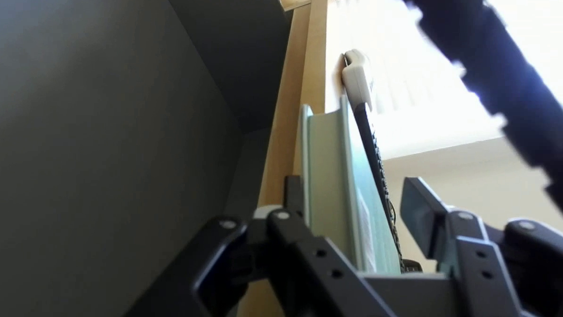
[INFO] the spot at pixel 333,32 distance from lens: 410 millimetres
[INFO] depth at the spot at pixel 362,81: 393 millimetres
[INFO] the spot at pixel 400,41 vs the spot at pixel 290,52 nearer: the spot at pixel 290,52
